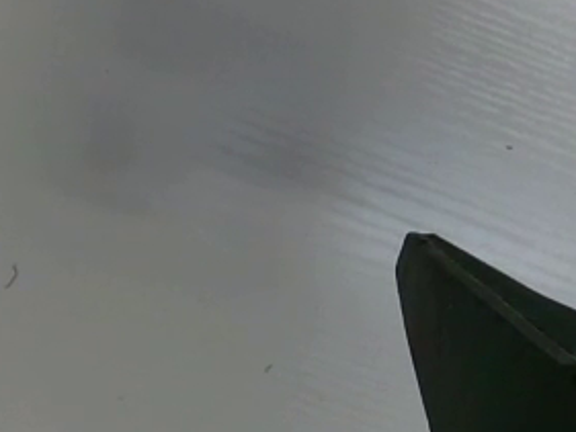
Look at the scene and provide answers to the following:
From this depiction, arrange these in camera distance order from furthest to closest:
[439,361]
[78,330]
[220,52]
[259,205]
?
1. [78,330]
2. [259,205]
3. [220,52]
4. [439,361]

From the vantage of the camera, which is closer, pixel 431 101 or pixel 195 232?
pixel 431 101

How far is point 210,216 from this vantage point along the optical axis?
0.811 ft

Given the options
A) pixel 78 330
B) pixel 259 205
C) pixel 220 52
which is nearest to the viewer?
pixel 220 52

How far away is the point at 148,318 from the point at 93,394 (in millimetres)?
41

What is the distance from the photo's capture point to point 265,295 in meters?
0.259

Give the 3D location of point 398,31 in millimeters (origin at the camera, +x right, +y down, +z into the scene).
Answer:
(29, -49, 215)

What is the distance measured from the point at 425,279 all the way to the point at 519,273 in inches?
4.65

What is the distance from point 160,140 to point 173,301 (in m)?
0.057

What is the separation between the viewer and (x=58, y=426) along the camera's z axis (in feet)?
0.969

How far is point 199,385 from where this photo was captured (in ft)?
0.916

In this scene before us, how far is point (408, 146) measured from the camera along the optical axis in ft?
0.755

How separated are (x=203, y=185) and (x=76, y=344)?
0.260ft

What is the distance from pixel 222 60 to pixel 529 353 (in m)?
0.147

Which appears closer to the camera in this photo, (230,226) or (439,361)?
(439,361)

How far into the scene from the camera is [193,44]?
0.728 ft

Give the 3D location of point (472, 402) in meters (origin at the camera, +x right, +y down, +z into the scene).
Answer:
(0.025, 0.025, 0.116)

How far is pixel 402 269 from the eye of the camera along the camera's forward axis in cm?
15.4

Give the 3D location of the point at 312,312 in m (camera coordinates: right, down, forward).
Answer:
(0.007, 0.030, 0.260)

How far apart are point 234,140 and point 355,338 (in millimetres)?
76

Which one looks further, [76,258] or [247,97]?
[76,258]

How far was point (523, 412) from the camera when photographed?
0.327 ft

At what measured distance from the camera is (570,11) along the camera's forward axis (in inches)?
8.22
